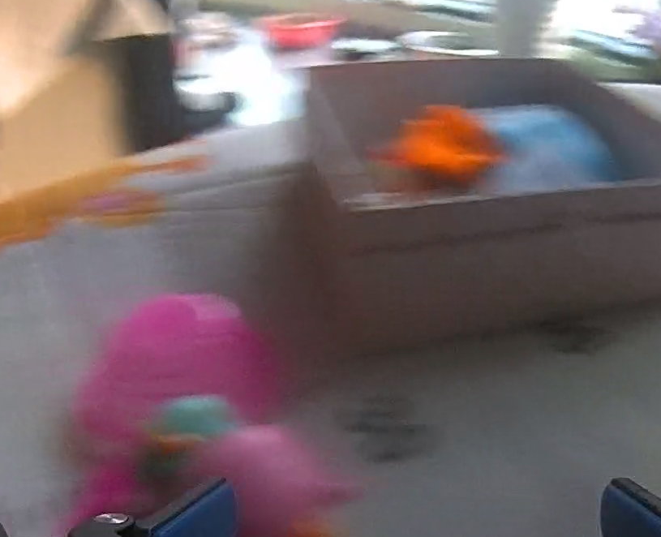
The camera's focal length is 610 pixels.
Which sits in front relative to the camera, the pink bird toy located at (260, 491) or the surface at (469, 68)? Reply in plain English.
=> Depth-wise, of the pink bird toy located at (260, 491) and the surface at (469, 68), the nearer is the pink bird toy located at (260, 491).
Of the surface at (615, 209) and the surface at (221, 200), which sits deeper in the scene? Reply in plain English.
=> Depth comparison of the surface at (615, 209) and the surface at (221, 200): the farther is the surface at (221, 200).
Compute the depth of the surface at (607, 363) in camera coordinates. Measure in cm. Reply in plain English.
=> From where the picture was taken, the surface at (607, 363) is about 23.8 cm away.
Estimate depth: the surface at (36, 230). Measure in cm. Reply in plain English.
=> The distance from the camera to the surface at (36, 230) is 35.0 cm.
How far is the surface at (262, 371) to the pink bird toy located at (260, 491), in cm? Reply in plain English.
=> From the surface at (262, 371) to the pink bird toy located at (260, 491) it is 8.2 cm.
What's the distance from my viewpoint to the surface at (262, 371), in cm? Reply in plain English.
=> From where the picture was taken, the surface at (262, 371) is about 23.9 cm away.
